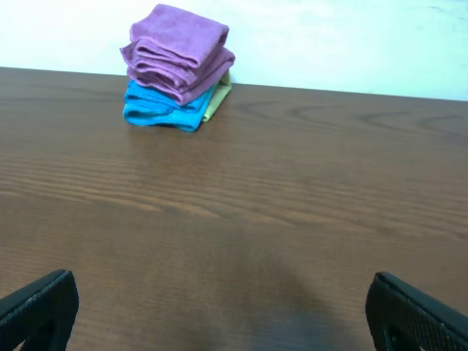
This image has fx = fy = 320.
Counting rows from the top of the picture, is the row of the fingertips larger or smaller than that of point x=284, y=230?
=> Larger.
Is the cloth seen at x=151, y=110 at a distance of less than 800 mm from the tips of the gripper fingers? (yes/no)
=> Yes.
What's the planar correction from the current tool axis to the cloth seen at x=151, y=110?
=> 98 mm to the left, 43 mm down.
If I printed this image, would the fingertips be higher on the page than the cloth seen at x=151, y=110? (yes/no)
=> No.
